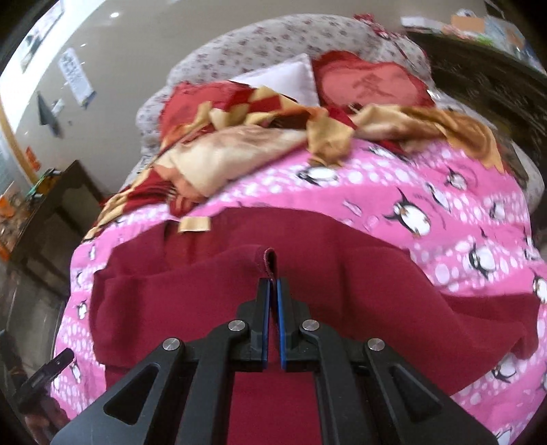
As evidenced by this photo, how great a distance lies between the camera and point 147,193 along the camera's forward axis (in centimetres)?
32.8

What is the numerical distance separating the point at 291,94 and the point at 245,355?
0.691m

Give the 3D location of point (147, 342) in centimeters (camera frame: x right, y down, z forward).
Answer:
(-12.7, 11.2, 16.1)

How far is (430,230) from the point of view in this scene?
0.580ft

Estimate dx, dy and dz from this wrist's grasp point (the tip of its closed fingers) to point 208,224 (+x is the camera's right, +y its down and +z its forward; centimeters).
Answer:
(-7.8, -4.3, 11.0)

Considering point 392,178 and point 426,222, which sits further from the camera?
point 392,178

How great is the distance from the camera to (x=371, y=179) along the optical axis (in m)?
0.219

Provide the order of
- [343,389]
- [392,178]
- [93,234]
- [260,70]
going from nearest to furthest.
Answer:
[343,389] → [392,178] → [93,234] → [260,70]

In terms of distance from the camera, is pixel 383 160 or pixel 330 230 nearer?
pixel 330 230

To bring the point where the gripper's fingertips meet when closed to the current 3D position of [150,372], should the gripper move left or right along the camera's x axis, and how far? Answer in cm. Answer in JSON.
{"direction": "left", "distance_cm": 4.4}

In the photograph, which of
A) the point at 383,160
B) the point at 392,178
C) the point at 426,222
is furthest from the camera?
the point at 383,160

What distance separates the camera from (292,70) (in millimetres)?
543

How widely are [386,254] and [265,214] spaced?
12.3 centimetres

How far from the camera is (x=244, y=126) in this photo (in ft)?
1.027

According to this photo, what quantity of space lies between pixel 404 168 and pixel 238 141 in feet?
0.766

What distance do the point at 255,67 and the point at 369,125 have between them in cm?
54.6

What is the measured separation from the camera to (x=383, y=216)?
20.1 cm

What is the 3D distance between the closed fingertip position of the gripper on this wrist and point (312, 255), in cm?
5.8

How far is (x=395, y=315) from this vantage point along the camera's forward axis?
0.414 ft

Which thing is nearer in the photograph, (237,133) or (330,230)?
(330,230)

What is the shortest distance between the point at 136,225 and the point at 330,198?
31.6 centimetres

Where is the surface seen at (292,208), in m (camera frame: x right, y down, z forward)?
(0.018, -0.021, 0.211)

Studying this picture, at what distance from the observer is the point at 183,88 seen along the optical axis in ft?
2.019

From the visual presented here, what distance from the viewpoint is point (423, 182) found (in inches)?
8.42

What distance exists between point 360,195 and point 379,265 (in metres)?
0.092

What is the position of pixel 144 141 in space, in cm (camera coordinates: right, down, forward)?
(-59.7, -40.6, 77.3)

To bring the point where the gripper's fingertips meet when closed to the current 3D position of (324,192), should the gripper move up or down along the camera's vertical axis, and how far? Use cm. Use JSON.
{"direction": "up", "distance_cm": 7.8}
